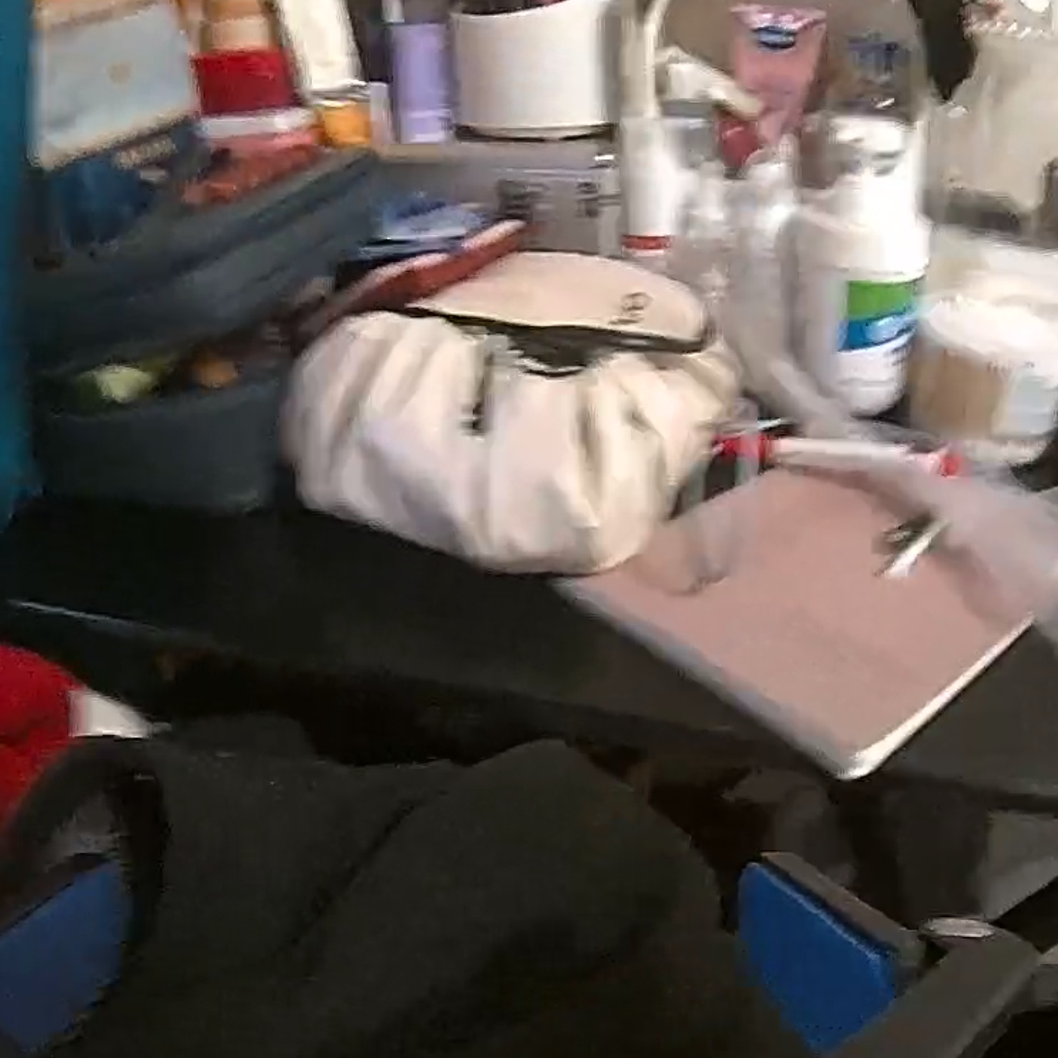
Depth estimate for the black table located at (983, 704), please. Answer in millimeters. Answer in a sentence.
In this image, the depth of the black table located at (983, 704) is roughly 431 mm.
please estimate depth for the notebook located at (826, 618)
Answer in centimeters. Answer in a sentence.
Looking through the camera, the notebook located at (826, 618) is about 47.7 cm away.
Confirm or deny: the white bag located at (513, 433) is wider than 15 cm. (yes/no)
yes
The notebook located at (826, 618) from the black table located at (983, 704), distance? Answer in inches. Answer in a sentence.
The segment joining the notebook located at (826, 618) and the black table located at (983, 704) has a length of 3.4 in.
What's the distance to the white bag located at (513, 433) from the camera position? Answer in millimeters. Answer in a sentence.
The white bag located at (513, 433) is at a depth of 495 mm.
